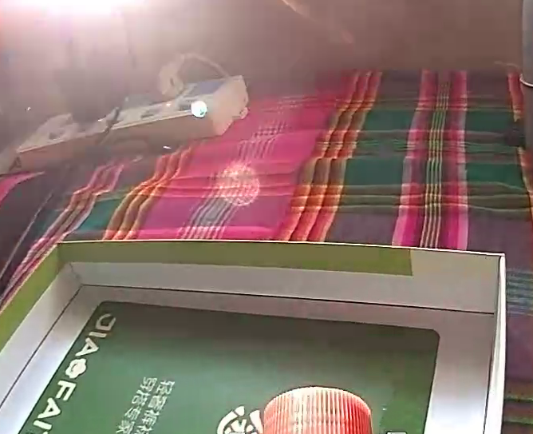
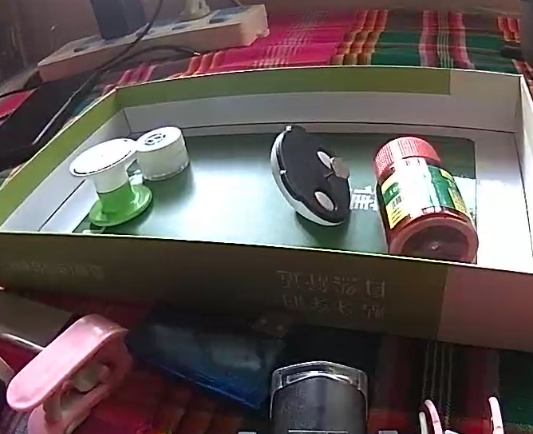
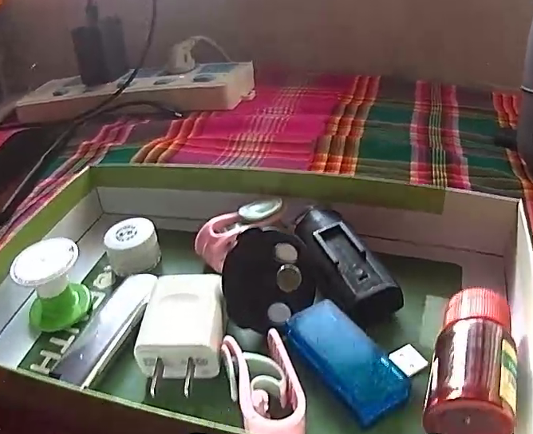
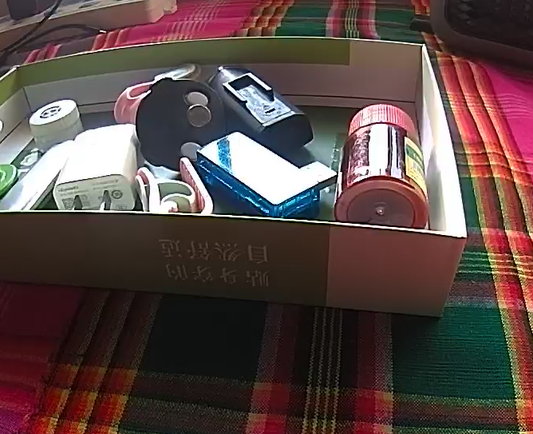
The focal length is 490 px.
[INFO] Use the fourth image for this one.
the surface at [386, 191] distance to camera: 15.3cm
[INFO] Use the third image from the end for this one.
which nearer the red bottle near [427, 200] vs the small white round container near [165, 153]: the red bottle
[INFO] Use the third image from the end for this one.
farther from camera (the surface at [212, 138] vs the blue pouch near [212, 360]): the surface at [212, 138]
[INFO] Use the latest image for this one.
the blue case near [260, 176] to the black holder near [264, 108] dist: 4.8cm
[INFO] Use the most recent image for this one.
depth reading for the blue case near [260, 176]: 18.2cm
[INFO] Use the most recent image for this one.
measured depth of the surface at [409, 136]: 17.5cm
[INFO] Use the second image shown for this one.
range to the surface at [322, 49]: 40.3cm
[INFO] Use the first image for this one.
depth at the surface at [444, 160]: 30.4cm
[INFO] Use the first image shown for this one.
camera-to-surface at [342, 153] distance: 33.9cm
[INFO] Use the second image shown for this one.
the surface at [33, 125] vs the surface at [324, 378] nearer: the surface at [324, 378]
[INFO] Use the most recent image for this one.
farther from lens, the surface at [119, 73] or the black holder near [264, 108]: the surface at [119, 73]
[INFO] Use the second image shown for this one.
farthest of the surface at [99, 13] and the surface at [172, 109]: the surface at [99, 13]
